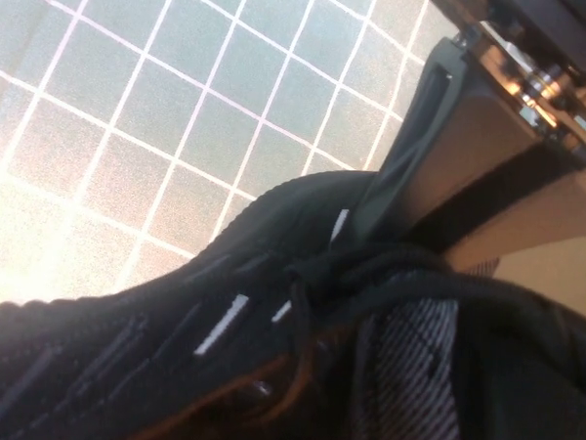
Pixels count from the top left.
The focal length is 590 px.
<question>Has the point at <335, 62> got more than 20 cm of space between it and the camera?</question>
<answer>Yes</answer>
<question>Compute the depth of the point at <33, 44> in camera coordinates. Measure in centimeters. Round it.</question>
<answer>Approx. 32 cm</answer>
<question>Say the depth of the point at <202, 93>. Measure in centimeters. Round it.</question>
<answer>Approx. 36 cm</answer>
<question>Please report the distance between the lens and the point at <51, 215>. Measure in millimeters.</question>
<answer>Approx. 322 mm</answer>
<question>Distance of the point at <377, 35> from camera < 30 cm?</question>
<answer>No</answer>
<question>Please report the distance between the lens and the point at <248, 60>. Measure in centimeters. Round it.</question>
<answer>Approx. 38 cm</answer>
